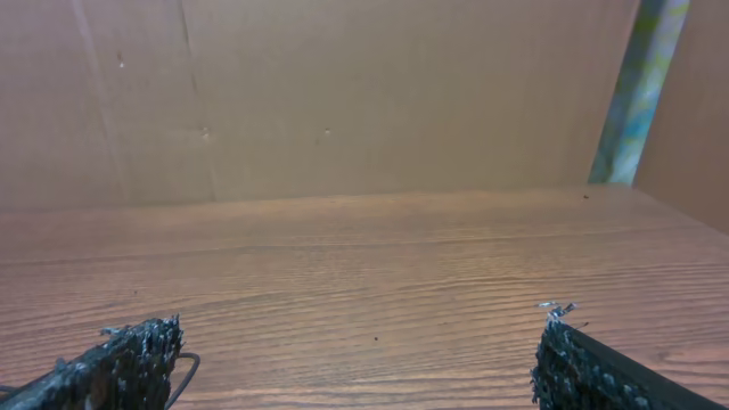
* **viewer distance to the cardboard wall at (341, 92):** 0.573 metres
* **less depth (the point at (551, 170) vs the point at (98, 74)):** the point at (98, 74)
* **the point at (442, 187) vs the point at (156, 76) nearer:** the point at (156, 76)
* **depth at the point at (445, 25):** 0.545 metres
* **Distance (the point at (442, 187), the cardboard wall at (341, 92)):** 0.240 metres
